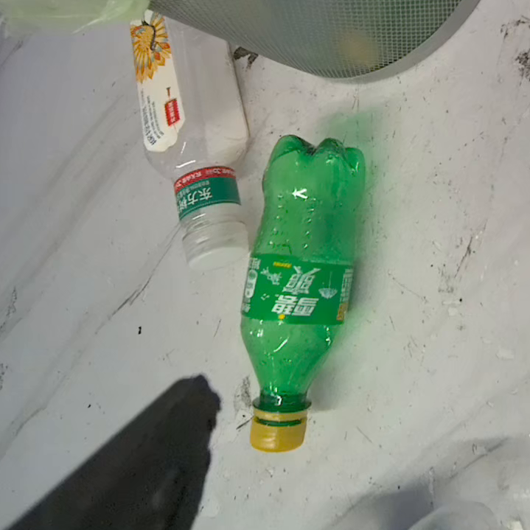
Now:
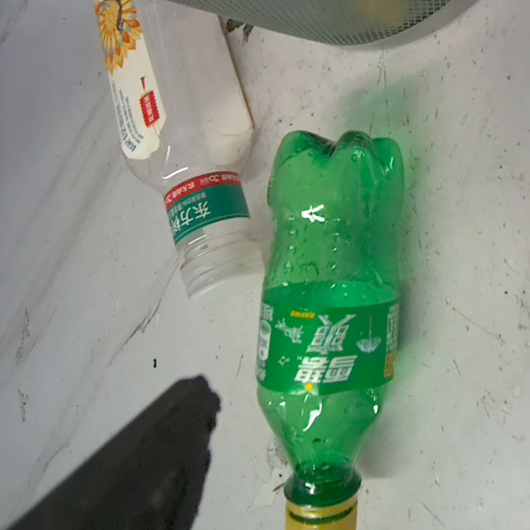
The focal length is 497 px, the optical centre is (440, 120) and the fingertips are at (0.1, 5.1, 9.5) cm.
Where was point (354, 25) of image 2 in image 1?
[339, 64]
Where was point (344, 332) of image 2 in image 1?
[311, 280]
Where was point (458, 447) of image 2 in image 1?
[387, 381]
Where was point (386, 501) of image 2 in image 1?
[328, 428]
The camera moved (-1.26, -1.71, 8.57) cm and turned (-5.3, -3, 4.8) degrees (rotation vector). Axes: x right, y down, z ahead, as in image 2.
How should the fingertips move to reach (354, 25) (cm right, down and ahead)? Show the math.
Same point in image 1: (339, 64)
Lens distortion: small
Corrected for the turn = (339, 64) rotated by (5.3, 3, -4.8) degrees = (358, 25)
Disparity in x = 358 - 354 = 4 px, too small to triangulate
Depth by eye ≈ 23.0 cm
Right of the camera ≈ -4.0 cm
Down from the camera ≈ -4.1 cm
From the fingertips = (right, down, depth) - fingertips = (-4.0, -4.1, 23.0) - (0.1, 5.1, 9.5) = (-4.1, -9.2, 13.5) cm
Is that point where the fingertips would close? no
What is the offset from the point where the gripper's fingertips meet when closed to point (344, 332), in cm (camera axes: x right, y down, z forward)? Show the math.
Same point in image 1: (311, 280)
Lens distortion: small
Corrected for the turn = (311, 280) rotated by (5.3, 3, -4.8) degrees = (353, 238)
Disparity in y = 238 - 332 = -94 px
Pixels from centre = 238 - 120 = 118 px
Depth = (focal length * move down - pixels from centre * move ahead) / disparity = (497 * (-1.71) - 118 * 8.57) / (-94) = (-849.87 - 1011.26) / (-94) = -1861.13 / (-94) = 19.8 cm
Right of the camera ≈ -3.8 cm
Down from the camera ≈ 7.9 cm
From the fingertips = (right, down, depth) - fingertips = (-3.8, 7.9, 19.8) - (0.1, 5.1, 9.5) = (-3.9, 2.8, 10.3) cm
Is that point where the fingertips would close? no
